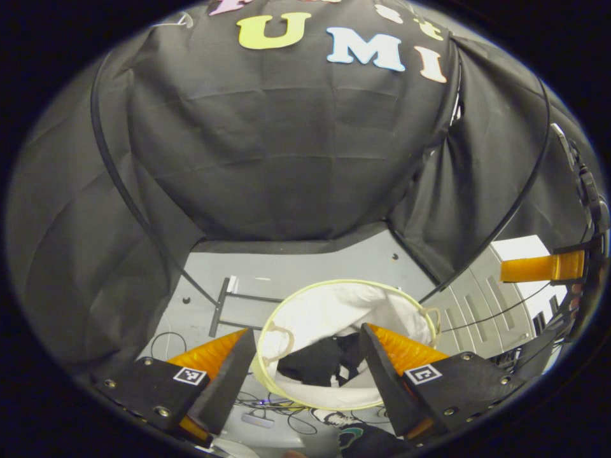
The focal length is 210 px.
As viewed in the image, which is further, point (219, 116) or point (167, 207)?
point (167, 207)

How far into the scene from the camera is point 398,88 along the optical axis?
0.69m

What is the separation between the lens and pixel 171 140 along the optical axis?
0.68 metres

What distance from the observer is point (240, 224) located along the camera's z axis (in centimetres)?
108.0

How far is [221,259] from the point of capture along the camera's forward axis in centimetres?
102.6

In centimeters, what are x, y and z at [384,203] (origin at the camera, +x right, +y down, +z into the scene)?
(51.8, -18.9, 125.8)

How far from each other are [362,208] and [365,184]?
0.18 meters

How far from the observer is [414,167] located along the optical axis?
1.07 m

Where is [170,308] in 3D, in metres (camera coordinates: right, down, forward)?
(-0.661, 0.436, 0.759)

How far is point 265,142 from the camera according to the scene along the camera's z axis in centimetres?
81.0

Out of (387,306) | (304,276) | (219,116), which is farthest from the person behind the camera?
(304,276)

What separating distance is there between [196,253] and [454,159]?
1676 mm

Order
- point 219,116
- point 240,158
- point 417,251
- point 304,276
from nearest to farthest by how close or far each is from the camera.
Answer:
point 219,116 → point 240,158 → point 304,276 → point 417,251

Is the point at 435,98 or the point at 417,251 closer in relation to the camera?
the point at 435,98

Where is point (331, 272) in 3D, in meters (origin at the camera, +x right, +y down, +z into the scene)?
(0.142, 0.265, 1.058)

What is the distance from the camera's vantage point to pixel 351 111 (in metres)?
0.77

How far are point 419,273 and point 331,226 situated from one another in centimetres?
66.5

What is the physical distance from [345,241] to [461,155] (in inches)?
38.55

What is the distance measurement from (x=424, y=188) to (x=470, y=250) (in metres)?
0.54

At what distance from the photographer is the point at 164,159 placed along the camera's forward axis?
728 mm

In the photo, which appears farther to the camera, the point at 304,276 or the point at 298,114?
the point at 304,276

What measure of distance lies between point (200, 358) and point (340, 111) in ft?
3.27

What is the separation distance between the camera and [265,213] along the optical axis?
105.7 centimetres
